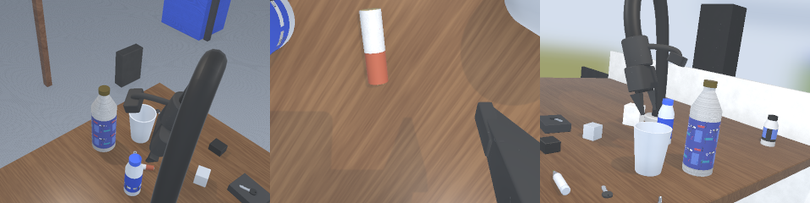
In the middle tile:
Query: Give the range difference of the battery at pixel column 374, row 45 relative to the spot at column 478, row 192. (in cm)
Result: -6.6 cm
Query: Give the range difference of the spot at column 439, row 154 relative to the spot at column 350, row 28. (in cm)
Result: 4.1 cm
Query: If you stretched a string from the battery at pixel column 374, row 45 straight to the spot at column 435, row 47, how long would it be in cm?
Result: 4.6 cm
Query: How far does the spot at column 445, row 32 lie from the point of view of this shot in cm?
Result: 22.4 cm
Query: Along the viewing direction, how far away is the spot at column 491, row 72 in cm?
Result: 23.8 cm
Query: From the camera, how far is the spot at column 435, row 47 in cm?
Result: 22.7 cm
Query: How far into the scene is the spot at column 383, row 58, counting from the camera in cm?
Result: 21.3 cm
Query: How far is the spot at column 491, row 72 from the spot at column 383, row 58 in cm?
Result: 8.3 cm
